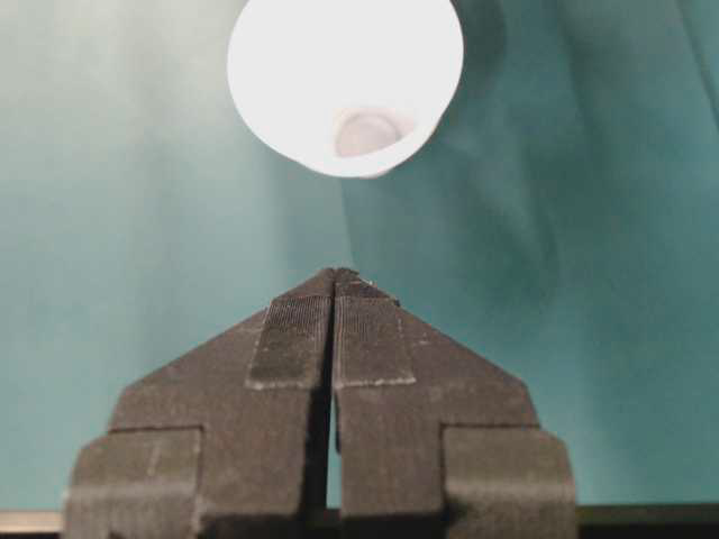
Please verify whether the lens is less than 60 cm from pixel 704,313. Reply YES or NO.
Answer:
YES.
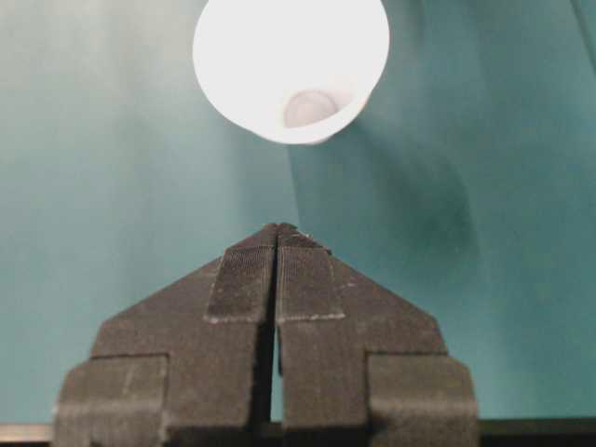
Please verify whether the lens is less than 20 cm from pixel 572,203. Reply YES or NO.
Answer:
NO.
